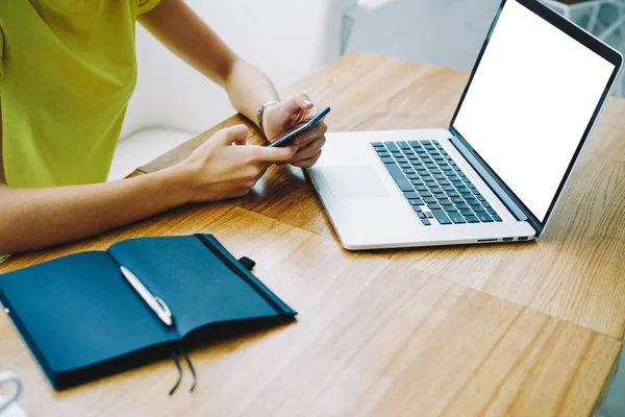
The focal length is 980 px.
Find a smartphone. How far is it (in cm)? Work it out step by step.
Position in the image: (299, 129)
Edge pixels: (268, 146), (329, 109)
Apparent span = √((329 − 268)² + (146 − 109)²) = 71 px
Actual span ≈ 11.5 cm
Depth = focal length × actual span ÷ apparent span = 980 × 11.5 ÷ 71 = 158.7 cm
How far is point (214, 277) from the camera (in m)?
1.340
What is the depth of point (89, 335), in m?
1.229
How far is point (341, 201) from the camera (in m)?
1.523
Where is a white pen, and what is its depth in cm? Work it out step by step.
Position in the image: (149, 297)
Edge pixels: (120, 267), (173, 323)
Apparent span = √((173 − 120)² + (323 − 267)²) = 77 px
Actual span ≈ 10.1 cm
Depth = focal length × actual span ÷ apparent span = 980 × 10.1 ÷ 77 = 128.5 cm
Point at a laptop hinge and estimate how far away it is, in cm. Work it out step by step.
Position in the image: (493, 181)
Edge pixels: (449, 129), (539, 234)
Apparent span = √((539 − 449)² + (234 − 129)²) = 138 px
Actual span ≈ 22.3 cm
Depth = focal length × actual span ÷ apparent span = 980 × 22.3 ÷ 138 = 158.4 cm
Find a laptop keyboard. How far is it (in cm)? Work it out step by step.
Position in the image: (434, 184)
Edge pixels: (372, 142), (492, 222)
Apparent span = √((492 − 372)² + (222 − 142)²) = 144 px
Actual span ≈ 23.2 cm
Depth = focal length × actual span ÷ apparent span = 980 × 23.2 ÷ 144 = 157.9 cm
